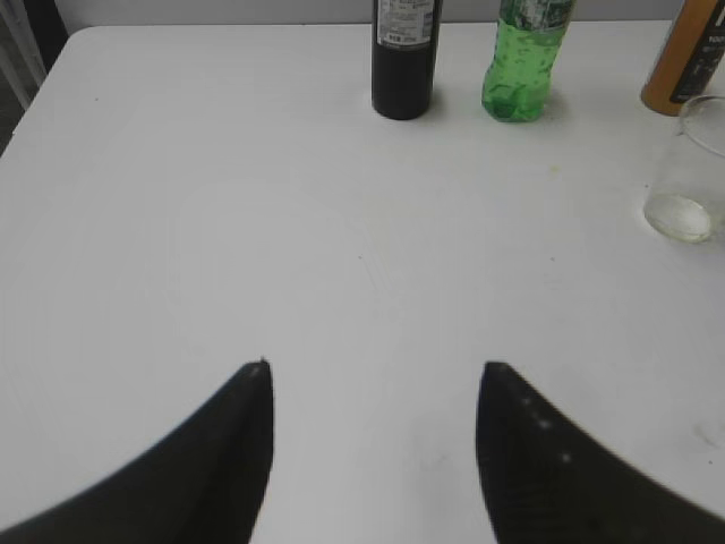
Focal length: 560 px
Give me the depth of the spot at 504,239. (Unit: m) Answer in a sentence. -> I'd estimate 0.438 m.
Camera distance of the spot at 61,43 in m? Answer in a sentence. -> It's about 0.669 m away.
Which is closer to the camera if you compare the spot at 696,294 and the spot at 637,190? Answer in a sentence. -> That would be the spot at 696,294.
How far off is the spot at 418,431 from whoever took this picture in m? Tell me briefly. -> Looks like 0.336 m.
